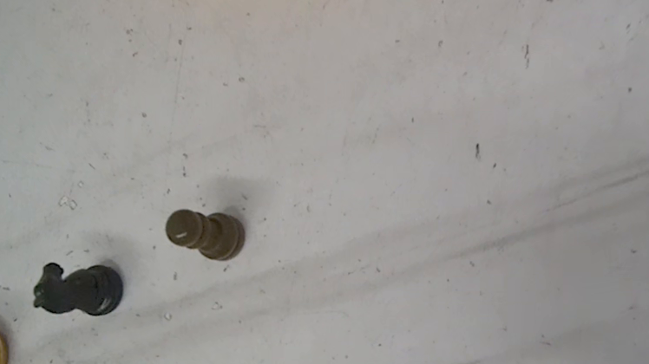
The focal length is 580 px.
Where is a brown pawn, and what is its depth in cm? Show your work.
Pixel: (201, 232)
Endpoints: (170, 216), (241, 246)
Size in the image = sqrt((241 - 170)^2 + (246 - 216)^2) = 77 px
Real size: about 2.5 cm
Distance from the camera = focal length * real size / size in the image = 580 * 2.5 / 77 = 18.8 cm
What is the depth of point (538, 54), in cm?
18.3
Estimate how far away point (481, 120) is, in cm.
18.6
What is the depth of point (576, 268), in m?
0.174
